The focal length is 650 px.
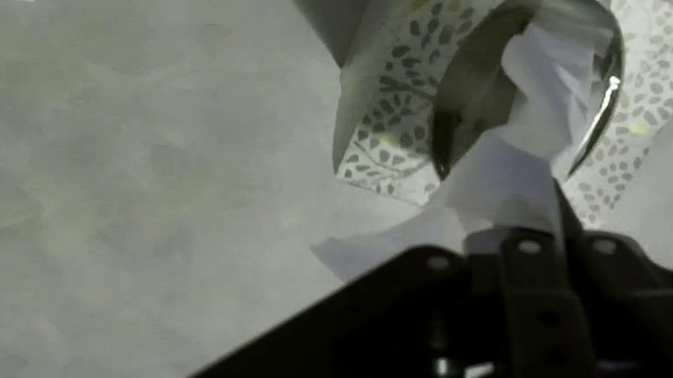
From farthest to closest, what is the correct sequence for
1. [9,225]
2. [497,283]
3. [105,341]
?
1. [105,341]
2. [9,225]
3. [497,283]

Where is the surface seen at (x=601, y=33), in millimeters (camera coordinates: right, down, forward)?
(95, -56, 220)

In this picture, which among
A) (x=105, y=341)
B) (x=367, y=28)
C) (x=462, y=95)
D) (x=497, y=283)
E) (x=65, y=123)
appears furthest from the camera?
(x=105, y=341)

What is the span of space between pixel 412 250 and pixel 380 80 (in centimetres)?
12.4

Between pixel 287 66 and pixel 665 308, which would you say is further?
pixel 287 66

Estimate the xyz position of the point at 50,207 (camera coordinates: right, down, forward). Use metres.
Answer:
(-0.173, 0.010, 0.426)

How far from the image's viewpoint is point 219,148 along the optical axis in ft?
1.313

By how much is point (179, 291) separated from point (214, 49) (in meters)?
0.170

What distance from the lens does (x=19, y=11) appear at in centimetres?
36.8

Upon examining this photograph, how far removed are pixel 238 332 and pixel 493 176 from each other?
1.113 feet

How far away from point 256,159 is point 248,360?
0.310 m

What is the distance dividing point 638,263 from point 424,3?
13.3 cm

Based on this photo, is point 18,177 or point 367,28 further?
point 18,177

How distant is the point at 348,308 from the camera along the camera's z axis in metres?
0.108

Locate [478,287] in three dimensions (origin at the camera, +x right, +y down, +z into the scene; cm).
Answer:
(2.7, 1.9, 12.2)

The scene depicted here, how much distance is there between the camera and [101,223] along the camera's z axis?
430mm

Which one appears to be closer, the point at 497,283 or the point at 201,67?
the point at 497,283

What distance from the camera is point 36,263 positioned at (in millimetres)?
446

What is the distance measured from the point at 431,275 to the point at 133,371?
417 millimetres

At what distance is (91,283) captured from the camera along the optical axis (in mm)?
452

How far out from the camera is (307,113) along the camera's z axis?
38.6cm

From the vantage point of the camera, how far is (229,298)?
0.452 m

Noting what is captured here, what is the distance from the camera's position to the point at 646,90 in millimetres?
231
